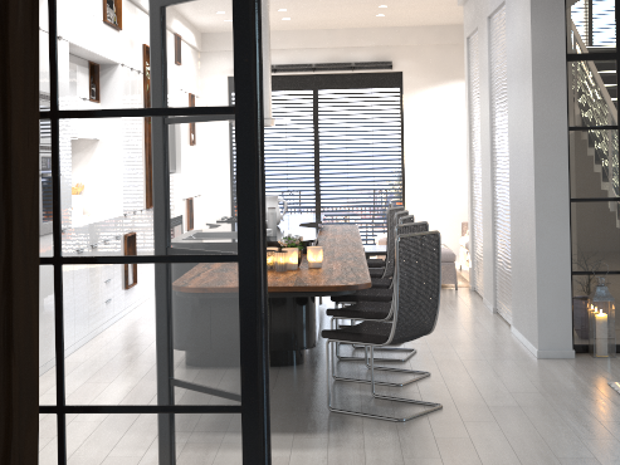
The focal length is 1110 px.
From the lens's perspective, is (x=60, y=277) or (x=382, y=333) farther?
(x=382, y=333)

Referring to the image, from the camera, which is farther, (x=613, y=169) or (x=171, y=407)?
(x=613, y=169)

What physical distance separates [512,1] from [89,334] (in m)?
5.75

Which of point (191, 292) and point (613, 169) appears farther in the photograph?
point (613, 169)

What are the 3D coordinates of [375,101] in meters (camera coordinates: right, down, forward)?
(0.96, -1.95, 16.48)

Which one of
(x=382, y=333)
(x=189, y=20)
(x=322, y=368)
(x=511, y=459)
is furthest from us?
(x=322, y=368)

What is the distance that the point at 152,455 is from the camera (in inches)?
154

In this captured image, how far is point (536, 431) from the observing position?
234 inches

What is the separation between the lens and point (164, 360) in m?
3.90

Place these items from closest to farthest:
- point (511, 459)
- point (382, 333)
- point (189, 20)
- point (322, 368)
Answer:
point (189, 20)
point (511, 459)
point (382, 333)
point (322, 368)

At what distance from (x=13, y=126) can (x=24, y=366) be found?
2.49 ft

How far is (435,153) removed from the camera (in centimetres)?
1631

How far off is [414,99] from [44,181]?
12758mm

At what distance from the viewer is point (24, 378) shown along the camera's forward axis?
11.4 ft

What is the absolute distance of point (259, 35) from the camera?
3.80 meters

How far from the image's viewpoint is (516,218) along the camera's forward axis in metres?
8.86

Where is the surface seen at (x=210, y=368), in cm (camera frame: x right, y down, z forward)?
(-35, 47, 390)

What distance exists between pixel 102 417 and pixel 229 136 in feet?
3.55

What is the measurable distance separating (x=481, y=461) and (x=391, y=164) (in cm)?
1135

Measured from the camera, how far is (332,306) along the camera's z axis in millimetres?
11014

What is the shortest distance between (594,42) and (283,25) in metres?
8.09

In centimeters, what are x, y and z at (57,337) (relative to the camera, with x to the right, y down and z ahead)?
(-89, 37, 390)

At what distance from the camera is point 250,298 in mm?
3865
